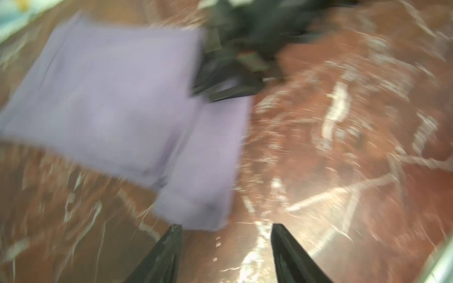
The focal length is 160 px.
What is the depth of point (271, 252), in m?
0.189
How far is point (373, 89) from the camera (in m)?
0.236
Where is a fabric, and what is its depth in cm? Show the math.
Pixel: (102, 103)
Opposite edges: (109, 173), (182, 30)
Size in the image = sqrt((182 - 109)^2 + (173 - 30)^2) = 161 px
Real size ≈ 24.9 cm
Distance from the camera = focal length * real size / size in the image = 160 * 24.9 / 161 = 24.7 cm
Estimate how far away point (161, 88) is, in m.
0.243
